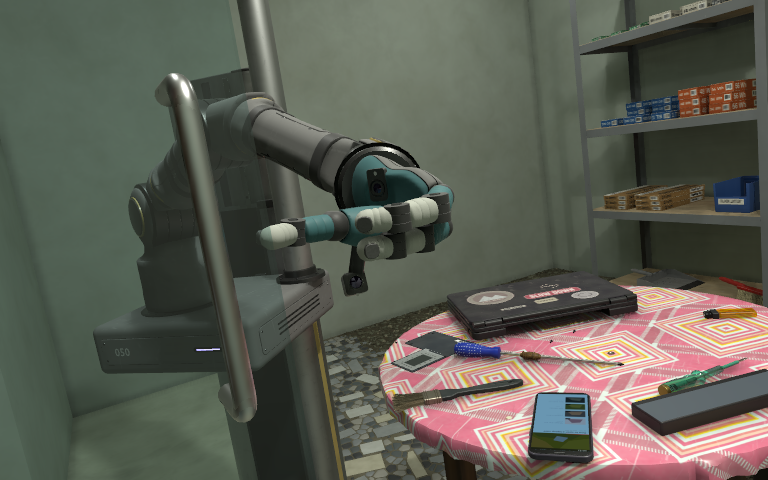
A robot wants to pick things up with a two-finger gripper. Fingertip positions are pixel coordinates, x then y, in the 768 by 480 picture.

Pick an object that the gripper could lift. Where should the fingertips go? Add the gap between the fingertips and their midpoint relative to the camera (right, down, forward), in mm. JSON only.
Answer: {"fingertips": [[525, 424], [599, 427]], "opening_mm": 90, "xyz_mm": [229, 239, 697]}

